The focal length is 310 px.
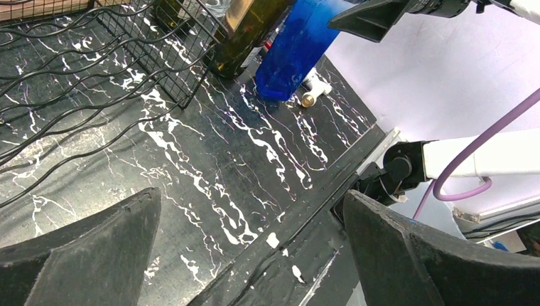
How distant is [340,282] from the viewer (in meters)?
0.452

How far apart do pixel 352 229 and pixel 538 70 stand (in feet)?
2.197

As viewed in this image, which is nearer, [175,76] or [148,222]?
[148,222]

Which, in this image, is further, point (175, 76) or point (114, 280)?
point (175, 76)

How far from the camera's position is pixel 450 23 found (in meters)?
0.630

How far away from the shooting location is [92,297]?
0.086 metres

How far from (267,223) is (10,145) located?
309 millimetres

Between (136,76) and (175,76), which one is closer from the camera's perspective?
(136,76)

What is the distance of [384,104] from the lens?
2.541ft

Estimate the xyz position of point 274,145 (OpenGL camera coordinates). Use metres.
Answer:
(0.007, 0.012, -0.513)

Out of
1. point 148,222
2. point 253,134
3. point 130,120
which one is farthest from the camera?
point 253,134

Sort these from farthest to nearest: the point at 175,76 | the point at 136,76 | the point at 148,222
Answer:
the point at 175,76 > the point at 136,76 > the point at 148,222

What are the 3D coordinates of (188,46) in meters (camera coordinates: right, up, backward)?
(-0.136, 0.177, -0.510)

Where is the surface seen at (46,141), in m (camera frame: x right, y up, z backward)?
(-0.238, 0.012, -0.313)

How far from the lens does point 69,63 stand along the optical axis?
371 millimetres

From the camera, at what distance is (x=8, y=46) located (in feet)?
1.109

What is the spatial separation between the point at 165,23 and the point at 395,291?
51.2cm

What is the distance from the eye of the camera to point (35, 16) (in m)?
0.374

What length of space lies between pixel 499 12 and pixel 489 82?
0.422 feet

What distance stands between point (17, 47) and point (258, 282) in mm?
402

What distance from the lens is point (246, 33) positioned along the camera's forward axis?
449 mm

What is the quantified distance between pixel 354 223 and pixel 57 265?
4.37 inches

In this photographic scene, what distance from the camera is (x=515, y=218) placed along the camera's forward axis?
683 millimetres
